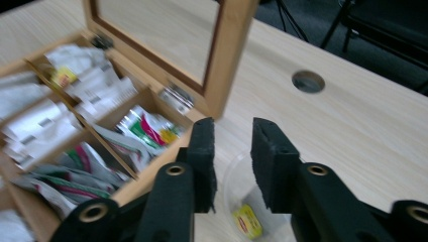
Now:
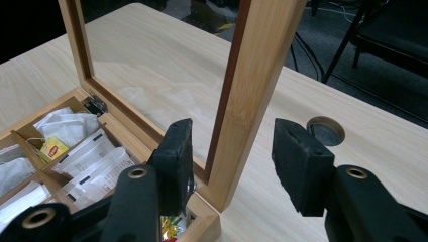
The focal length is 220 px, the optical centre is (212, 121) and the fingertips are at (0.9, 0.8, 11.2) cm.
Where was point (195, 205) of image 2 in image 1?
[192, 115]
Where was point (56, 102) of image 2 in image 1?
[63, 38]
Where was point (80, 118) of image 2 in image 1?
[88, 53]
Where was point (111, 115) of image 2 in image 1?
[117, 51]
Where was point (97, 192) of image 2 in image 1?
[105, 111]
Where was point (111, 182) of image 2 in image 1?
[118, 105]
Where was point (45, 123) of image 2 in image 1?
[56, 55]
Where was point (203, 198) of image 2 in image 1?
[199, 111]
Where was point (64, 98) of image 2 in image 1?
[71, 35]
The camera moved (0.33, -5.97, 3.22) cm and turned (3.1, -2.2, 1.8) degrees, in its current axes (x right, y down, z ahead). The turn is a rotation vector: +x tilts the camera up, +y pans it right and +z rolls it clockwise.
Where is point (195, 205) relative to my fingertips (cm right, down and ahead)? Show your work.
Same point in image 1: (192, 115)
Lens distortion: small
Corrected for the turn = (192, 115) rotated by (-3.1, 2.2, -1.8) degrees = (201, 127)
Disparity in y = 127 - 205 = -78 px
Pixels from centre = 127 - 121 = 6 px
Depth = (focal length · move down - pixels from centre · move ahead) / disparity = (220 · (-5.97) - 6 · 3.22) / (-78) = (-1313.4 - 19.32) / (-78) = -1332.72 / (-78) = 17.1 cm
Right of the camera = (x - centre x) · depth / focal length = (195 - 212) · 17.1 / 220 = -1.3 cm
Down from the camera = (y - centre y) · depth / focal length = (205 - 121) · 17.1 / 220 = 6.5 cm
From the fingertips = (right, down, depth) - fingertips = (-1.3, 6.5, 17.1) - (0.9, 0.8, 11.2) = (-2.2, 5.7, 5.9) cm
Would closing now pinch that exact spot? no
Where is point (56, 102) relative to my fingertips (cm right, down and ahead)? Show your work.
Same point in image 1: (63, 38)
Lens distortion: small
Corrected for the turn = (63, 38) rotated by (-3.1, 2.2, -1.8) degrees = (75, 58)
Disparity in y = 58 - 102 = -44 px
Pixels from centre = 58 - 121 = -63 px
Depth = (focal length · move down - pixels from centre · move ahead) / disparity = (220 · (-5.97) - (-63) · 3.22) / (-44) = (-1313.4 - (-202.86)) / (-44) = -1110.54 / (-44) = 25.2 cm
Right of the camera ≈ -18.2 cm
Down from the camera ≈ -2.2 cm
From the fingertips = (right, down, depth) - fingertips = (-18.2, -2.2, 25.2) - (0.9, 0.8, 11.2) = (-19.1, -3.0, 14.0) cm
Would closing now pinch that exact spot? no
